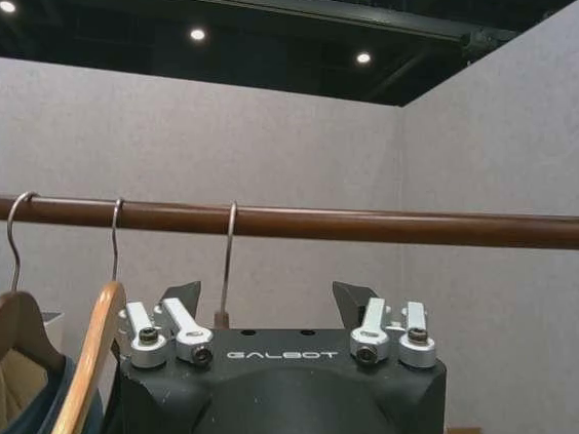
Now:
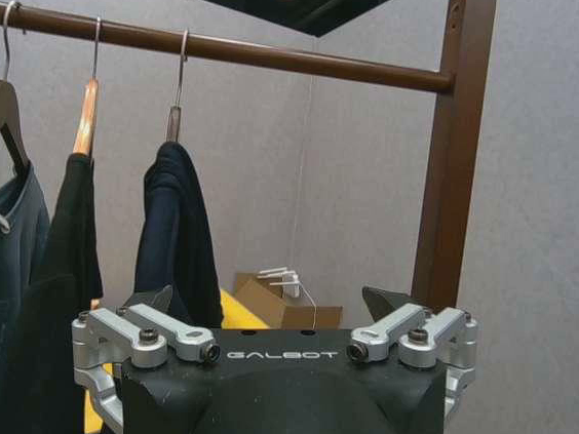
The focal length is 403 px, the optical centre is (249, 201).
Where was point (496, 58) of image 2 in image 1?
out of view
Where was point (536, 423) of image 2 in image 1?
out of view
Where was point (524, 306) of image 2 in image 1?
out of view
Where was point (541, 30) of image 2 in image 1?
out of view
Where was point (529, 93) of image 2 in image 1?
out of view
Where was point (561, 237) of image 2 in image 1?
out of view
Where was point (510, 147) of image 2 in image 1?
out of view
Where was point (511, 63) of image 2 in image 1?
out of view
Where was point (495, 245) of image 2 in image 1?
out of view
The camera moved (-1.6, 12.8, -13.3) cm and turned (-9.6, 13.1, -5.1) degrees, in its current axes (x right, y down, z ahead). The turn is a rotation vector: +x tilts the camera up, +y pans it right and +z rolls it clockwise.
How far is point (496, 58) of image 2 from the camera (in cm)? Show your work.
Match in image 1: out of view, so can't triangulate
Depth by eye ~ 77.3 cm
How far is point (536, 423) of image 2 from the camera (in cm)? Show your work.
Match in image 1: out of view, so can't triangulate
Depth by eye ~ 75.6 cm
